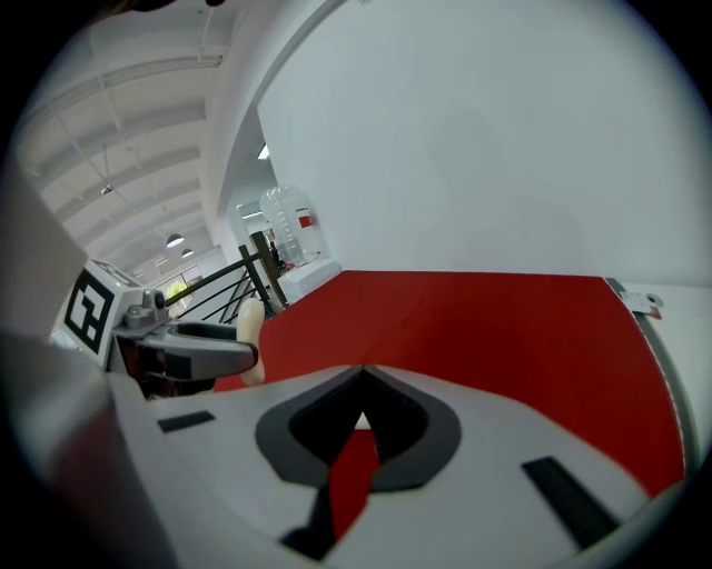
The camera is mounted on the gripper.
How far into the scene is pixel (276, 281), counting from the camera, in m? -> 2.268 m, roughly.
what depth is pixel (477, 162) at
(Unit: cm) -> Roughly 38.2 cm from the viewpoint.
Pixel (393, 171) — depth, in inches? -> About 22.3 in from the camera.
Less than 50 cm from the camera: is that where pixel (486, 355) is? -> Yes
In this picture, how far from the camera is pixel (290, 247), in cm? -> 88.8 cm, roughly.
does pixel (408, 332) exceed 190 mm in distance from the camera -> Yes
